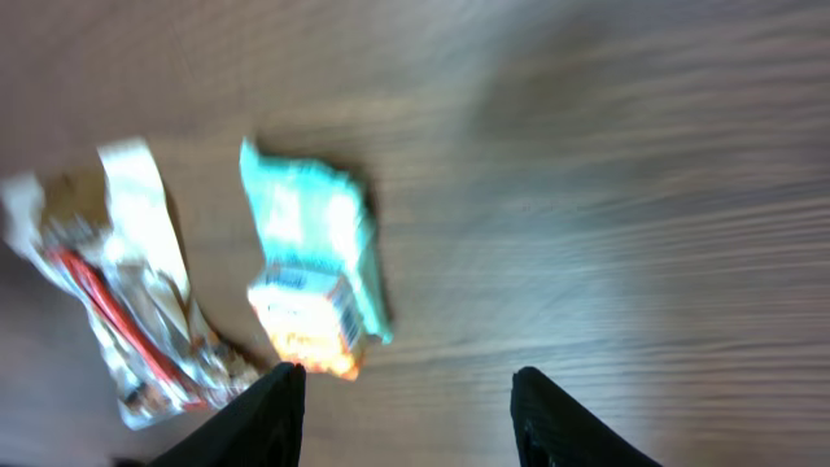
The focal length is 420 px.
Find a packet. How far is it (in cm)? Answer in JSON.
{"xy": [315, 299], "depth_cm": 22.5}
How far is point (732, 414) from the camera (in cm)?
24.7
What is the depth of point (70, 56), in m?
0.254
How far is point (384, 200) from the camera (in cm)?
24.2
